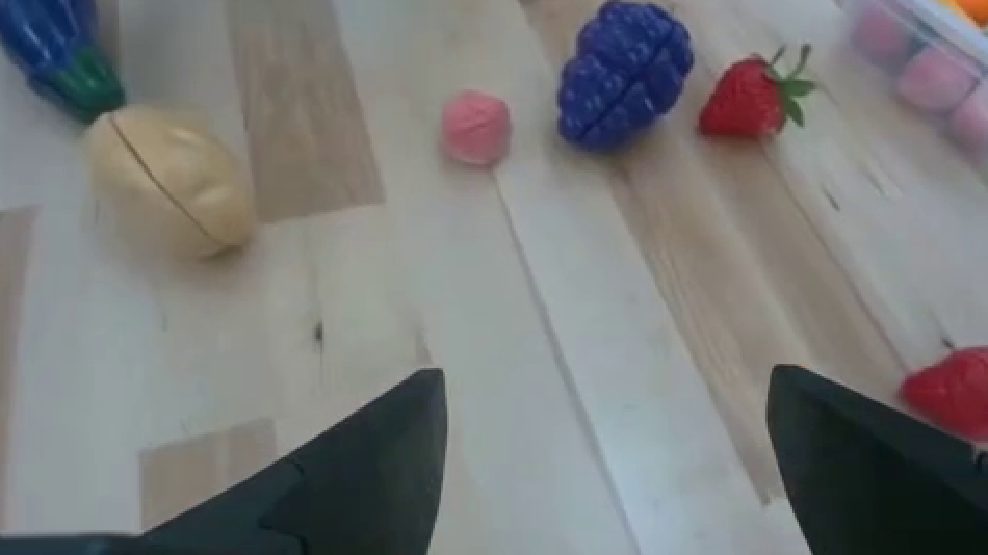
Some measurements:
To nudge the tan potato at pixel <165, 171> with the gripper, which way should the gripper head, right or left, from the camera's view?
A) right B) left
B)
If the camera had to face away from the tan potato at pixel <165, 171>, which way would it rotate, left or right?
A) left B) right
B)
